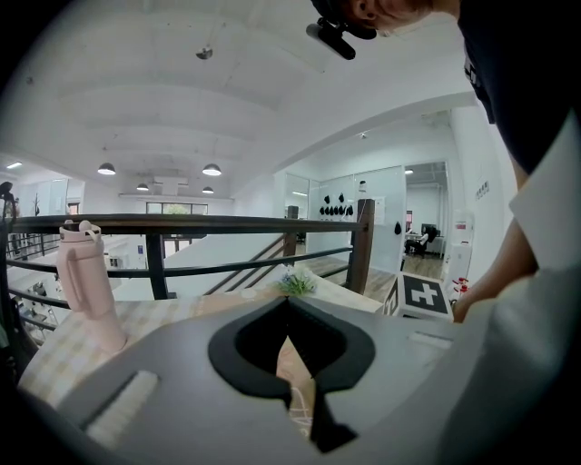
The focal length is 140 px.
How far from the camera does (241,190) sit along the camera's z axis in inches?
203.19

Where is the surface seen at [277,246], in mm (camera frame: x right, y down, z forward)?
(-179, 296, 2442)

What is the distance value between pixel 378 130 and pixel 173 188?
740.1cm

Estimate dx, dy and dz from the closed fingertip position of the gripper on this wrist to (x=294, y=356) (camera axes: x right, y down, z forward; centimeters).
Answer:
(0.8, 22.8, 13.0)

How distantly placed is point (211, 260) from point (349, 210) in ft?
11.290

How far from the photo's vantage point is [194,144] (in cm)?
366.2

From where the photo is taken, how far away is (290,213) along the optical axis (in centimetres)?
249.1

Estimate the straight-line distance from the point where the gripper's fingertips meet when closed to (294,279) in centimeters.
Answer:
40.0

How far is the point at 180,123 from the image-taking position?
256.7 centimetres

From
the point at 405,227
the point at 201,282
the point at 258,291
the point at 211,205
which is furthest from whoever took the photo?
the point at 211,205

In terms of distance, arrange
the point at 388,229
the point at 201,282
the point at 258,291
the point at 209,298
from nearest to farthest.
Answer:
the point at 209,298
the point at 258,291
the point at 201,282
the point at 388,229

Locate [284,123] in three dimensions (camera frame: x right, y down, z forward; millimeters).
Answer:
(-55, -2296, 2485)

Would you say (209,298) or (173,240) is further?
(173,240)

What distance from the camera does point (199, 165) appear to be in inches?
197.76

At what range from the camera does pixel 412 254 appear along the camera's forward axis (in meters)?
4.119

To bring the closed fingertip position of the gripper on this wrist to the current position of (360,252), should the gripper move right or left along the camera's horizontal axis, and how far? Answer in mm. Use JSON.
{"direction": "right", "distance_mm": 777}

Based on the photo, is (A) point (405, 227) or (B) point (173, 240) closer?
(A) point (405, 227)

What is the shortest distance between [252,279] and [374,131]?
14.073ft

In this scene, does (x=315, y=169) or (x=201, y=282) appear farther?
(x=315, y=169)

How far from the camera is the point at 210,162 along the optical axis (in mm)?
4816

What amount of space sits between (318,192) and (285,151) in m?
2.258

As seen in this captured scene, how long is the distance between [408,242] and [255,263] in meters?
5.842

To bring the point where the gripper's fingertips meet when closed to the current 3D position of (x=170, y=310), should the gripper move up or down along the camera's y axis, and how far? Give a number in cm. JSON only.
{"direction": "down", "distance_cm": 20.0}

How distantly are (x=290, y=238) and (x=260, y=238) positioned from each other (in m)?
0.561

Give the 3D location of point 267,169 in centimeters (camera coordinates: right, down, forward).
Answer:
(-48.4, -148.6, 315.2)

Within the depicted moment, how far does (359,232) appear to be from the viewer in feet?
4.350

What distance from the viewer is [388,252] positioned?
2.682 metres
